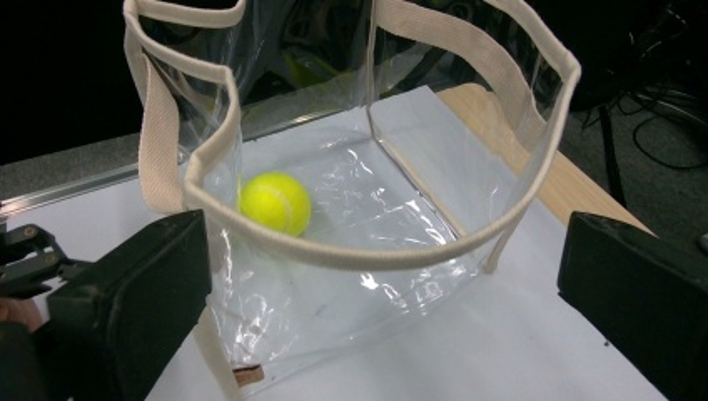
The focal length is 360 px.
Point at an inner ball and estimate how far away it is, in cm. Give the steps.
Pixel: (276, 201)
Endpoints: (246, 185), (310, 217)
Span in pixels = √((310 − 246)² + (217 − 185)²) = 72 px
Actual span ≈ 6.2 cm
Distance = focal length × actual span ÷ span in pixels = 360 × 6.2 ÷ 72 = 31.0 cm
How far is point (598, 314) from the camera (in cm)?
8.0
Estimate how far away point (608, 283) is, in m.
0.08
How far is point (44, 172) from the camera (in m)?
1.24
